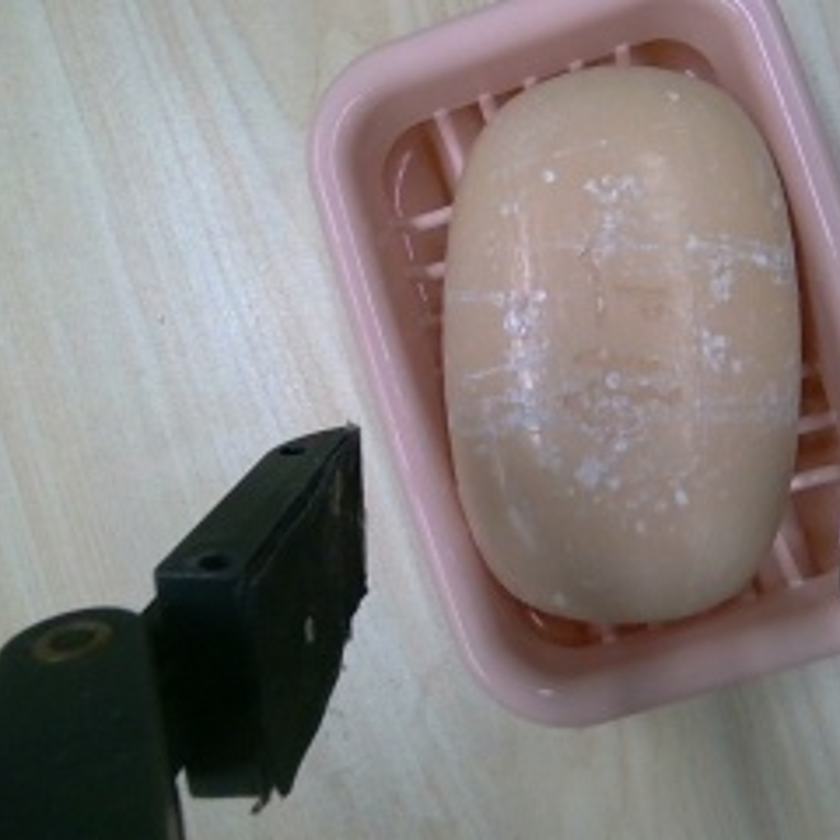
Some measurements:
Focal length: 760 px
the soap bar physical width ... 56 millimetres
camera range to the soap bar ... 114 millimetres
the soap bar size along longest axis ... 89 millimetres
